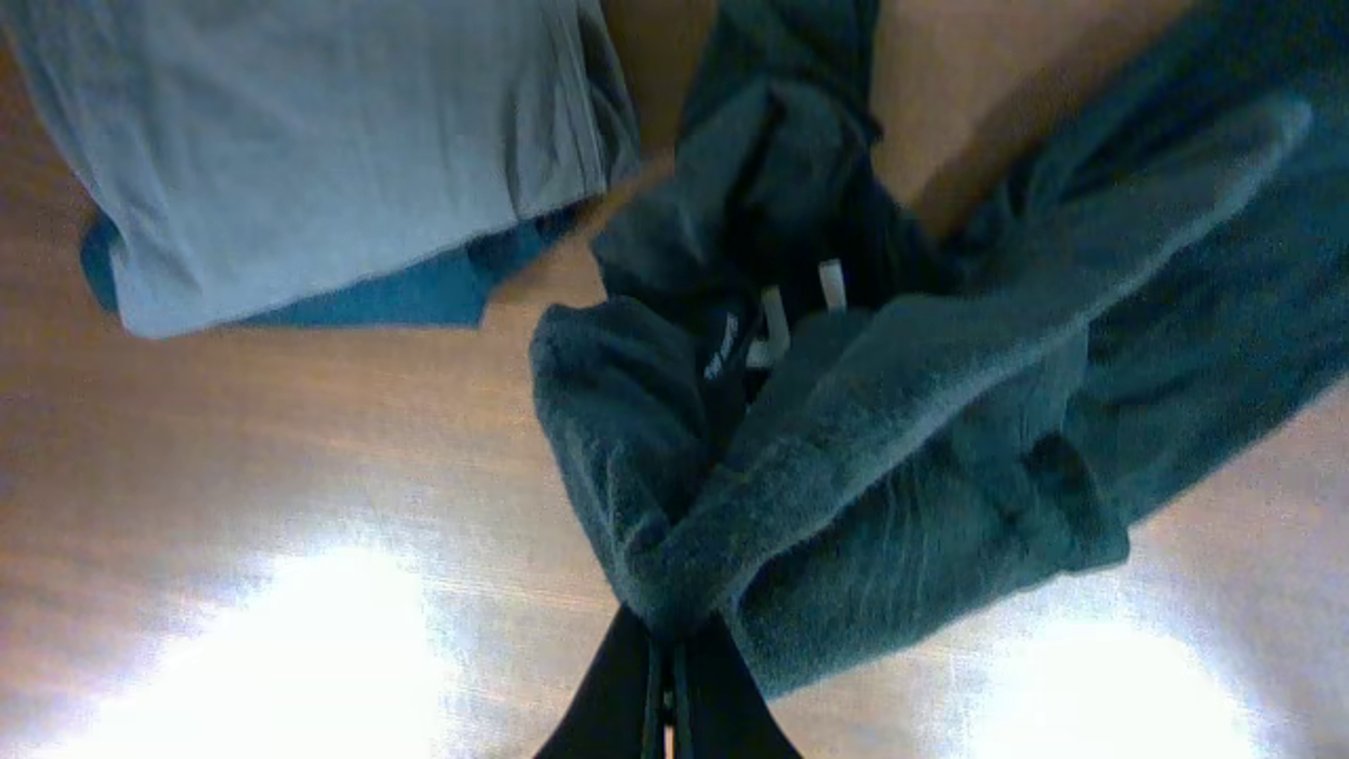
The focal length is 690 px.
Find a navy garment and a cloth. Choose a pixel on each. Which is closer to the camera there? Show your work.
Navy garment: pixel (433, 294), depth ≈ 34.3 cm
Cloth: pixel (306, 140), depth ≈ 30.3 cm
Depths: 30.3 < 34.3
Closer to the camera: cloth
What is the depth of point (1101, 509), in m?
0.328
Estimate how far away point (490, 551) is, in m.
0.394
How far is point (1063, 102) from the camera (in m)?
0.344
